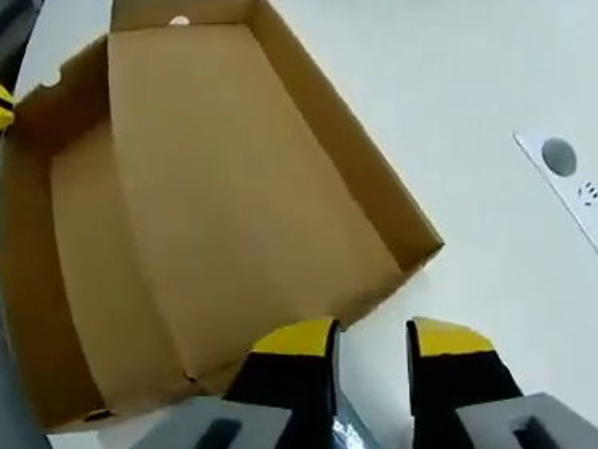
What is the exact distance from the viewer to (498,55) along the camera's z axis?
0.28m

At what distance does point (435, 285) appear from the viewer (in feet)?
0.74

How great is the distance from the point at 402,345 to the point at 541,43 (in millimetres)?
366

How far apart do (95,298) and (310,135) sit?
0.24 m

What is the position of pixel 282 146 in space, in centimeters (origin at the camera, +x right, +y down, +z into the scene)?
(-1.3, -5.7, 24.5)

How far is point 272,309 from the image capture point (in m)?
0.18

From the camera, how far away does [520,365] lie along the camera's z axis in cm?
19.5

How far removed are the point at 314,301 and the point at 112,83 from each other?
0.21m

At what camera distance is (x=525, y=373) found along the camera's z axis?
19.2 cm

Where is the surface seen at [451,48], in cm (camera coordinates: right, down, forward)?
(15.3, -18.2, 28.7)

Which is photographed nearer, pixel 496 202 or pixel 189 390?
pixel 189 390

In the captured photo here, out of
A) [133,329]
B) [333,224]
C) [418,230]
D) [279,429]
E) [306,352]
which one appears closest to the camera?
[279,429]

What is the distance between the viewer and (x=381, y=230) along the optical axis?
23.0cm

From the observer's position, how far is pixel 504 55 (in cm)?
27.6

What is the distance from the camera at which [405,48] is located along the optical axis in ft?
0.96

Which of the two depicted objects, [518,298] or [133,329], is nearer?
[518,298]

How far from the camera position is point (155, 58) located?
0.804ft

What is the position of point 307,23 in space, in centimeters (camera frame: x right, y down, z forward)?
(0.1, -21.9, 32.4)

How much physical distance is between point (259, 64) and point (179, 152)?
130 mm

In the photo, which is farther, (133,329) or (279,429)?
(133,329)

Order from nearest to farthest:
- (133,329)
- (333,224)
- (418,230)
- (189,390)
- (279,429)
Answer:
1. (279,429)
2. (189,390)
3. (418,230)
4. (333,224)
5. (133,329)

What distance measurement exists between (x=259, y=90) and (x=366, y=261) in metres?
0.17

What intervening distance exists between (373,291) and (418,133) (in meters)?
0.14
